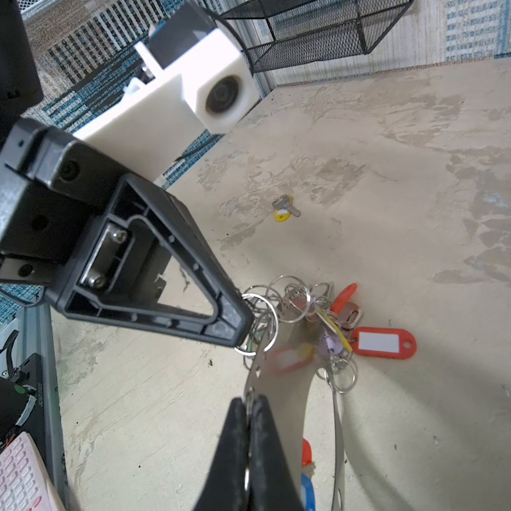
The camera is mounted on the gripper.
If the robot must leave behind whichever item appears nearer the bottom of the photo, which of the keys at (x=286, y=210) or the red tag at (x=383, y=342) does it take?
the keys

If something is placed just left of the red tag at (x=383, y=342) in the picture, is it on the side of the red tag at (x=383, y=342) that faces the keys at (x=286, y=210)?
yes

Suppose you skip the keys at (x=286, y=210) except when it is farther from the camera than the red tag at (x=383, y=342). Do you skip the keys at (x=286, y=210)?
no

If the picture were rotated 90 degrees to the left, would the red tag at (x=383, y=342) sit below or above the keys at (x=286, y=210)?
above

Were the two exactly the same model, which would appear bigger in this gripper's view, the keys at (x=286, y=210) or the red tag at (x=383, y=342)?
the red tag

